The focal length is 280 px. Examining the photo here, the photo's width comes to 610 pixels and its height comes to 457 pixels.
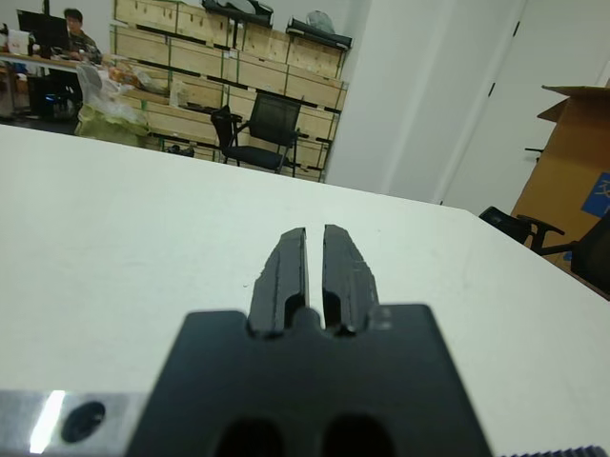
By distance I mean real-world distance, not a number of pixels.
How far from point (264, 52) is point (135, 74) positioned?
1.024 meters

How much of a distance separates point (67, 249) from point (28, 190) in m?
0.137

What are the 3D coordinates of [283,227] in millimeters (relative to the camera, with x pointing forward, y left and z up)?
(350, 40, 21)

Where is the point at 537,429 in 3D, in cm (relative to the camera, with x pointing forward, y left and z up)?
(16.9, -13.6, -11.5)

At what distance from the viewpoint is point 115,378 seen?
143mm

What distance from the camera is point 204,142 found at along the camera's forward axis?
2.270 metres

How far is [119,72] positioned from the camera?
2.156 meters

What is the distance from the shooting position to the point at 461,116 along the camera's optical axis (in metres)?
2.301

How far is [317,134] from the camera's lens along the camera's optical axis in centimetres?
242.4

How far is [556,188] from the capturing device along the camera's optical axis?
4.612 feet

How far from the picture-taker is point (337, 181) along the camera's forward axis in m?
2.527

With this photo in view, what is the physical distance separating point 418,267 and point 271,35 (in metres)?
2.494

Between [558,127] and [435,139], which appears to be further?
[435,139]

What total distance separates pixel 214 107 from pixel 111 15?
1.010 metres

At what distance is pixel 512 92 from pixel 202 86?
2.331 m

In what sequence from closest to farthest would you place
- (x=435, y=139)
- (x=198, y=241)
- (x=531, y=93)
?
1. (x=198, y=241)
2. (x=531, y=93)
3. (x=435, y=139)

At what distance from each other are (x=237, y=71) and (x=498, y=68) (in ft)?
6.541

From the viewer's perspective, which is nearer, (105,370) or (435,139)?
(105,370)

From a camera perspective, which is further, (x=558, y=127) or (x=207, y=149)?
(x=207, y=149)

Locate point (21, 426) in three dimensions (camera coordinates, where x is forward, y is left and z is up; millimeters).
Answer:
(114, 127, -79)

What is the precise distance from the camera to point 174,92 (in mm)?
2237

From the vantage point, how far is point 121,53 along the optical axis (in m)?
2.255

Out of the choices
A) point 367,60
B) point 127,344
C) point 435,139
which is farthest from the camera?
point 435,139
